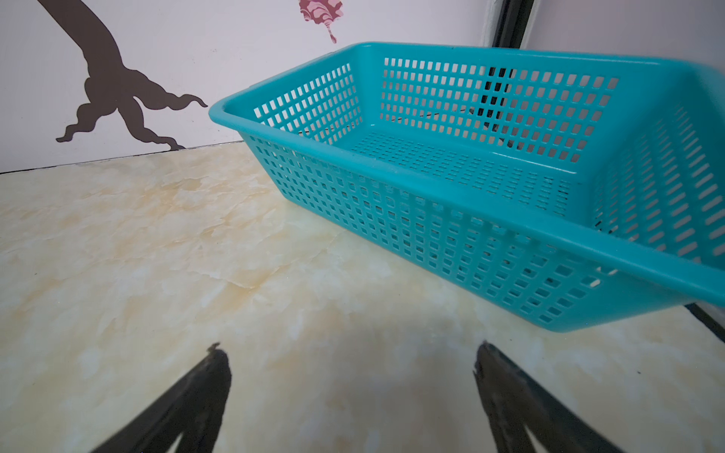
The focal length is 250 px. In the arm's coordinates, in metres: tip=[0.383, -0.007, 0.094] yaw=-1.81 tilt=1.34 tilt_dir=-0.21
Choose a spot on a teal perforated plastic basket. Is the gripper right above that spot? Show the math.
Teal perforated plastic basket: pixel (529, 170)
Going straight down, the gripper lands at: (363, 424)
Offset right in the image ≈ 0.202 m
Offset up in the image ≈ 0.217 m
Image right, in the arm's axes = (cos(yaw), sin(yaw)) = (cos(-1.81), sin(-1.81)) = (-0.237, -0.972)
Image up, in the arm's axes = (-sin(yaw), cos(yaw)) = (0.972, -0.237)
Move = offset right × image right + offset up × image up = 0.202 × (-0.237, -0.972) + 0.217 × (0.972, -0.237) = (0.163, -0.248) m
Target = tip + move = (0.383, -0.007) + (0.163, -0.248) = (0.546, -0.255) m
Distance to move = √(0.163² + (-0.248)²) = 0.297 m
Lined up (within 0.02 m)? 0.297 ≥ 0.02, so no
